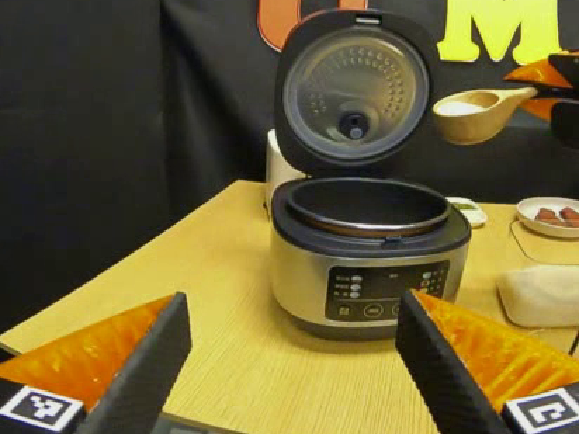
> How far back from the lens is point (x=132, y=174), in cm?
105 cm
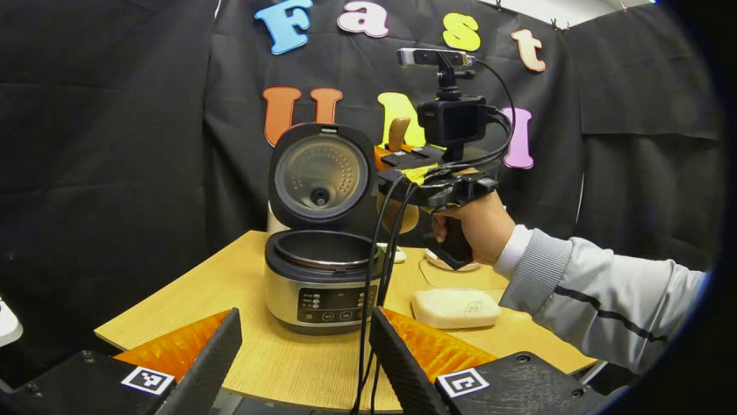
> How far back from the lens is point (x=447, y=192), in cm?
27 cm
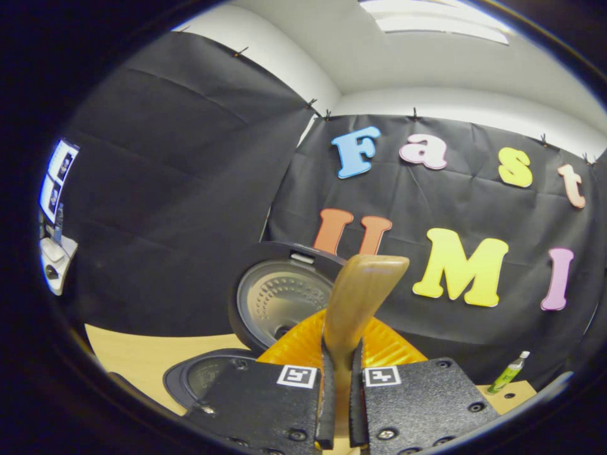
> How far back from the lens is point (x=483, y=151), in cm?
64 cm
